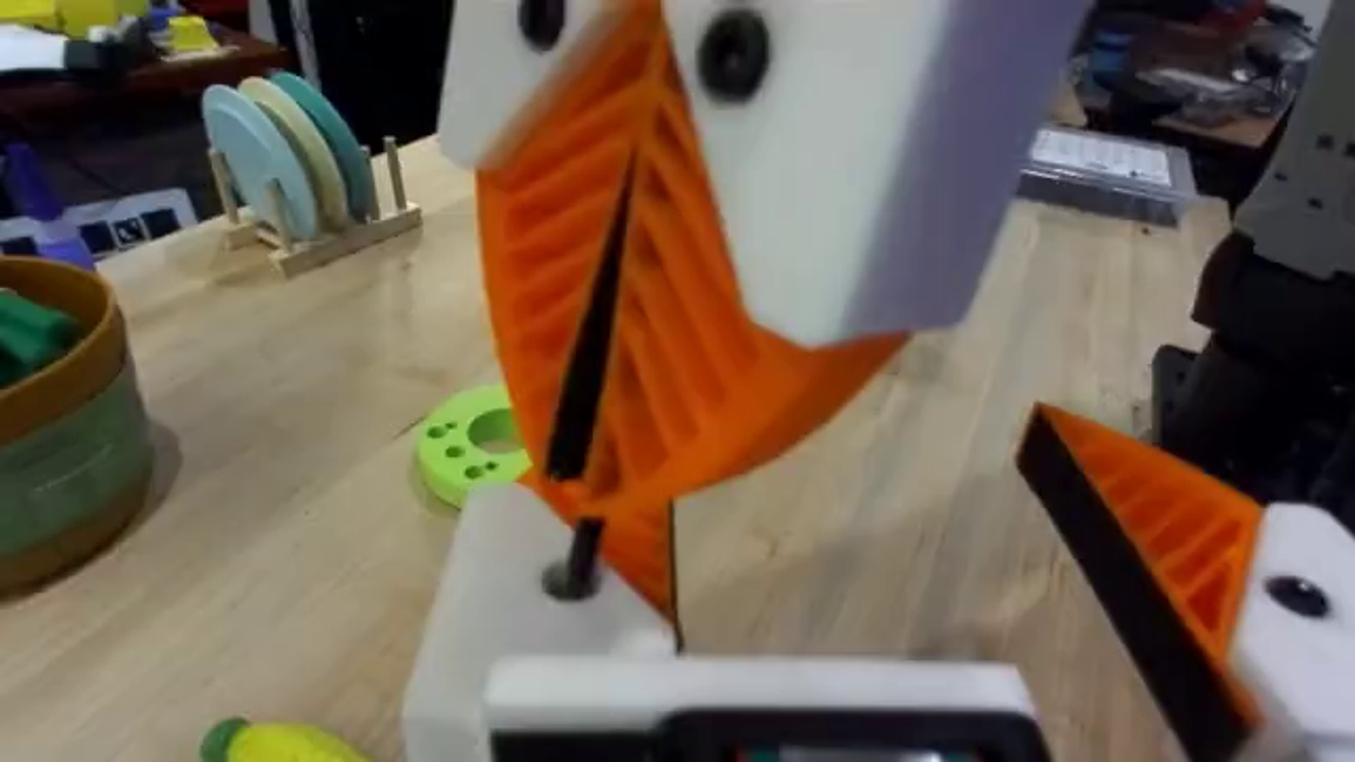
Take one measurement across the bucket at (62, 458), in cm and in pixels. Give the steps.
Real span ~ 13.8 cm
Edges: (78, 269), (78, 566)
Span in pixels = 566 - 269 = 297 px
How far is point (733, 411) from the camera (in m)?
0.119
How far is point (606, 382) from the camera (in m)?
0.137
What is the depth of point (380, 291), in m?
0.555
